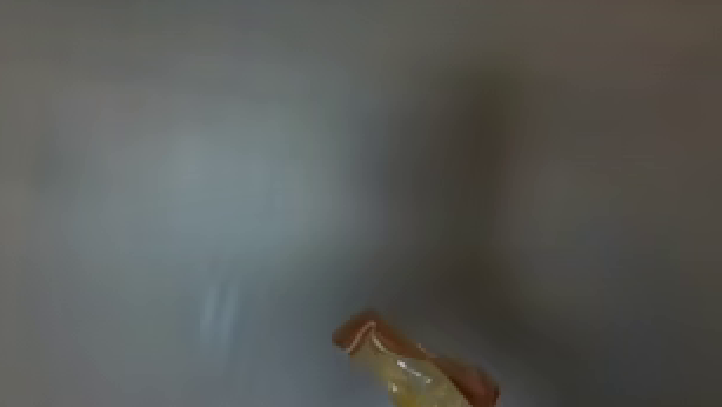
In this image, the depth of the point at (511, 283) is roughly 20 centimetres.
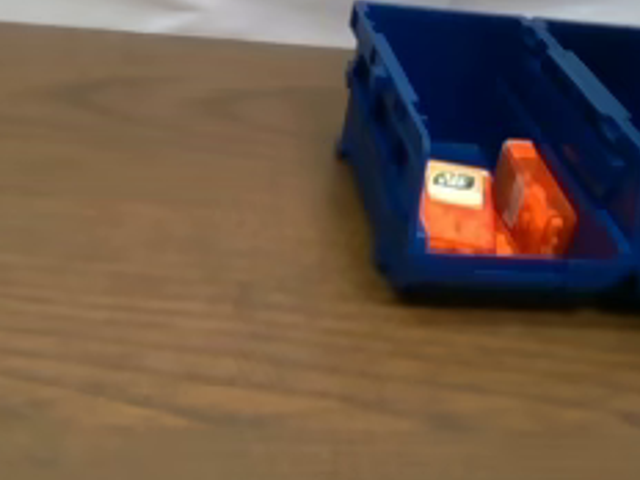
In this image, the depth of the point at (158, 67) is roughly 55 centimetres.
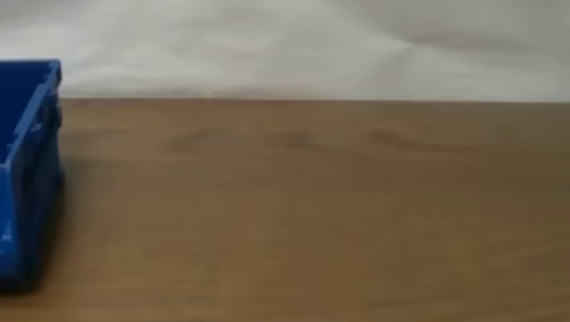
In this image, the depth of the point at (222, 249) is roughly 41 centimetres.
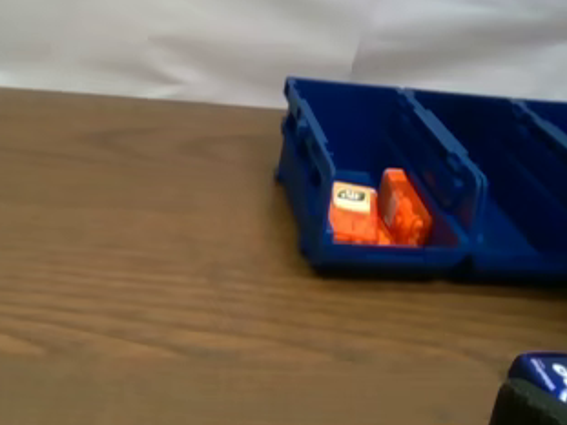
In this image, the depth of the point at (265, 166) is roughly 51 centimetres.
